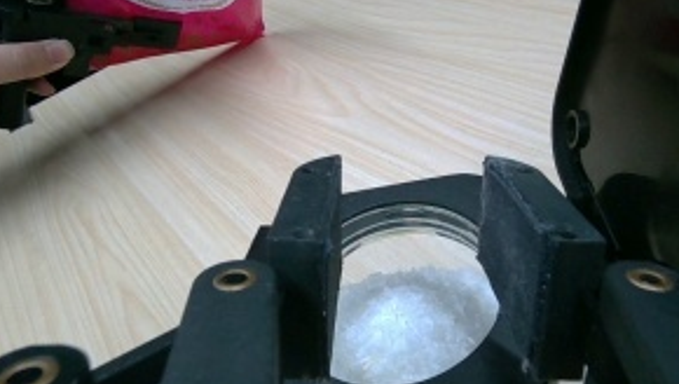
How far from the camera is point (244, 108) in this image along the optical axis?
38.2cm

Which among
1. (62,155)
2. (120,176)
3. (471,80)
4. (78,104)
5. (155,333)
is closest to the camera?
(155,333)

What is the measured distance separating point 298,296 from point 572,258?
0.04m

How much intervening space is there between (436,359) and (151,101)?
1.206 feet

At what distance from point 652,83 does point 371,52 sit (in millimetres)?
317

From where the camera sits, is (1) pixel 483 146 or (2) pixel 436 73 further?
(2) pixel 436 73

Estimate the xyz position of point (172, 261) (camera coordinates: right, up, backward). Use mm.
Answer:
(-90, -37, -284)

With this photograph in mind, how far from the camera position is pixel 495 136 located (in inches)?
11.25

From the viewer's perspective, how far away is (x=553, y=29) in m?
0.35

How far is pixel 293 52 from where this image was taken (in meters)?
0.43

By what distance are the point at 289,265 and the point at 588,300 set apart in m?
0.04

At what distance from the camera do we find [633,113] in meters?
0.10

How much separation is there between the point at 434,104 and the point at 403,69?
0.179 ft

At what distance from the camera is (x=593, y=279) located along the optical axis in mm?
73

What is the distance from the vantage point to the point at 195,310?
0.211 ft

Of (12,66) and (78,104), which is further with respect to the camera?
(78,104)

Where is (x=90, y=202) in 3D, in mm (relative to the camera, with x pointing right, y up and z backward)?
(-165, -7, -347)

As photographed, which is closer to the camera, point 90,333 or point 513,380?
point 513,380

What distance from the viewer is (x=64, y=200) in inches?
14.06

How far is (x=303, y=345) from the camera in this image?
7.8cm

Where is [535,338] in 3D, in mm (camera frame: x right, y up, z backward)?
(30, -22, -78)

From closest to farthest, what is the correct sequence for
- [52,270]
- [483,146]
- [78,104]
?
[483,146] < [52,270] < [78,104]

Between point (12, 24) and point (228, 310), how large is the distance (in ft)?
1.10
